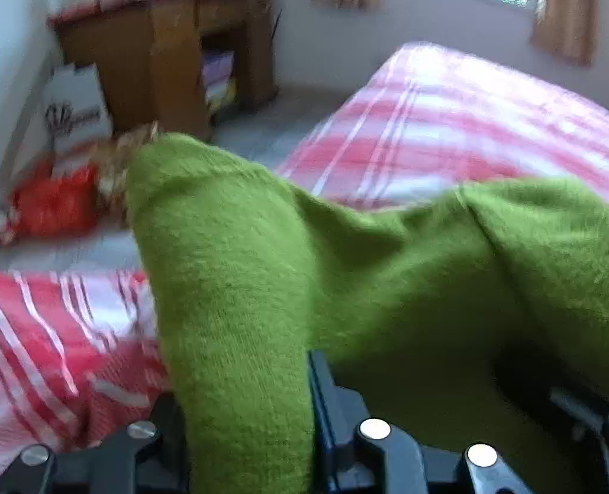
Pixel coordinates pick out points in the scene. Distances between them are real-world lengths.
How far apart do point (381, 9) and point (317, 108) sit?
29.54 inches

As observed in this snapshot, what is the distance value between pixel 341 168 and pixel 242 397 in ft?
0.908

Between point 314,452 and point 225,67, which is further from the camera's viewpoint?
point 225,67

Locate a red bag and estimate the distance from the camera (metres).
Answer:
(55, 204), 1.099 metres

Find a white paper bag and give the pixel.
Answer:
[76,116]

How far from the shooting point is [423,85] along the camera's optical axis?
60.0cm

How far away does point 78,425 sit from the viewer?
12.3cm

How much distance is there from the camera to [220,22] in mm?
1453

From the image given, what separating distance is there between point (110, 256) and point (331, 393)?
3.876 feet

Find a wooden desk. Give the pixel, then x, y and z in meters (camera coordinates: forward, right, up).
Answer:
(161, 45), at (1.145, -0.511, 0.782)

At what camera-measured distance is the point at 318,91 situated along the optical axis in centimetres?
215.1

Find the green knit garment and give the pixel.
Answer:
(327, 281)

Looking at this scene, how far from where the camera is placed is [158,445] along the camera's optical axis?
0.067m

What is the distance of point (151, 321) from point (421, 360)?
0.458 feet

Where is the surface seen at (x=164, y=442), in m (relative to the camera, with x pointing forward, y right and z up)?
(0.069, -0.031, -0.045)

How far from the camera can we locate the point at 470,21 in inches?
62.48

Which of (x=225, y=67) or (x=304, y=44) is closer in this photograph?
(x=225, y=67)

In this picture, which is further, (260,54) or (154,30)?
(260,54)

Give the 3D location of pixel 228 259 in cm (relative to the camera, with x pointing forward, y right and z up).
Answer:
(10.1, -2.1, -0.4)

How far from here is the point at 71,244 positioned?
3.654 ft

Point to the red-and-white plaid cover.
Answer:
(493,127)

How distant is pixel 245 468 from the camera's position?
0.067 meters
